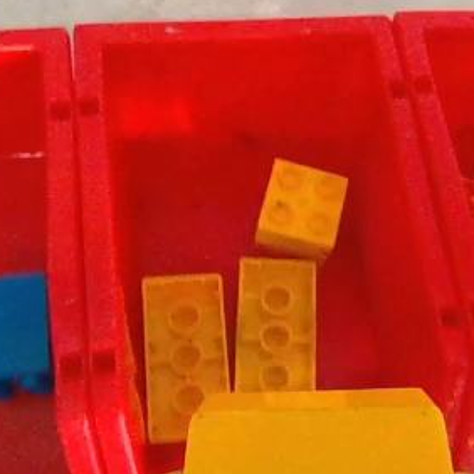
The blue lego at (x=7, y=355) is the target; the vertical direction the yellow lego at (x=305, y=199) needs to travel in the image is down.
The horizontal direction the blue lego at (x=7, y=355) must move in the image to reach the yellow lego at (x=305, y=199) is right.
